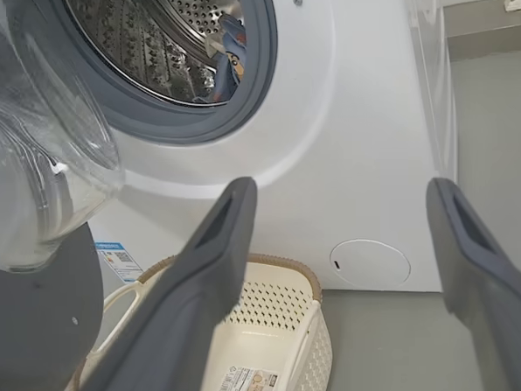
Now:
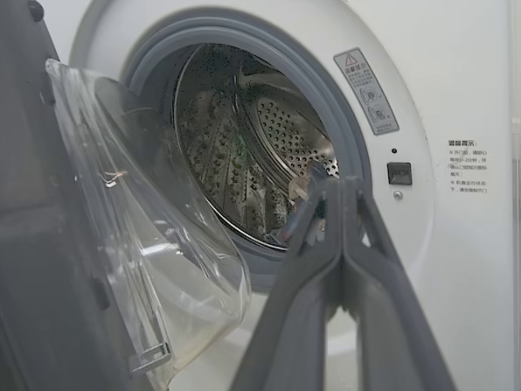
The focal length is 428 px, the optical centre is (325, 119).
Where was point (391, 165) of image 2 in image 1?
out of view
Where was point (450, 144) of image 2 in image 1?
out of view
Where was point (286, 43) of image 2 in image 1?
out of view
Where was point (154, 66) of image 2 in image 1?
out of view
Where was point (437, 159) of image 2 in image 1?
out of view
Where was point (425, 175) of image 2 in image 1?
out of view
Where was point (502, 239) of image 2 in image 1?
[396, 14]
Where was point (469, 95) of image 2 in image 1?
out of view
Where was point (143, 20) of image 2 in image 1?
out of view
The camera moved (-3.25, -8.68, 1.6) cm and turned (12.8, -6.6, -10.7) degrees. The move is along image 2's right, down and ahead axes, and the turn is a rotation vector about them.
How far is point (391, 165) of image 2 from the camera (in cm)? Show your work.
Same point in image 1: out of view, so can't triangulate
Depth by eye: about 37.7 cm
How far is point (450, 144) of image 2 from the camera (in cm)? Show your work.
Same point in image 1: out of view, so can't triangulate
Depth by eye: about 33.2 cm
